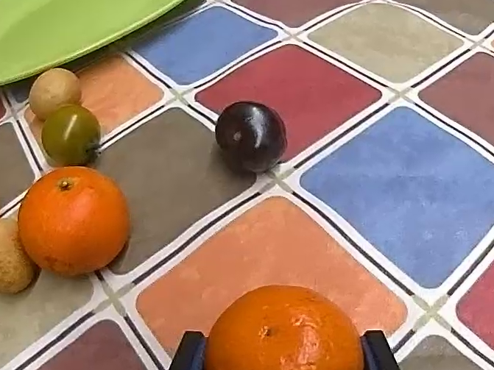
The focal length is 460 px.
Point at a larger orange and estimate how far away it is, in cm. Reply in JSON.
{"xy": [282, 349], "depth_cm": 9.7}
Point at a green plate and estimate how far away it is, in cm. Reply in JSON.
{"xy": [90, 1], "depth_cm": 29.9}
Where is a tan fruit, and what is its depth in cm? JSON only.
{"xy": [4, 266], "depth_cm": 13.7}
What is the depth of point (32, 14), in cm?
30.6
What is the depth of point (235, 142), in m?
0.165
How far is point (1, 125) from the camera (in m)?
0.219
